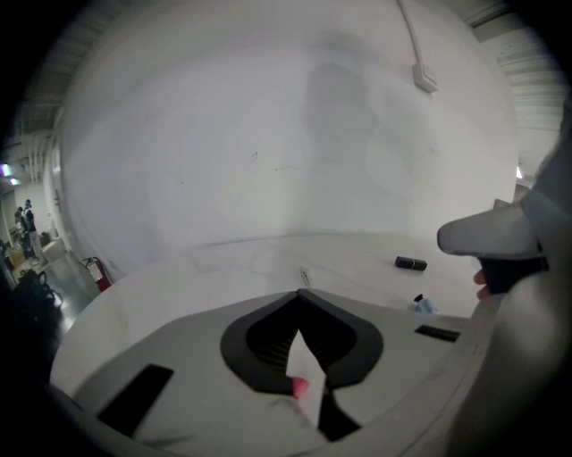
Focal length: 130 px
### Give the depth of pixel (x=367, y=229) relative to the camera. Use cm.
38.7 centimetres.

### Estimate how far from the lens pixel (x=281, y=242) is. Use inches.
13.0 inches.

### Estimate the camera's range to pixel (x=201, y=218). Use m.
0.362 metres.

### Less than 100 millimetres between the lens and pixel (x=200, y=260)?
No.

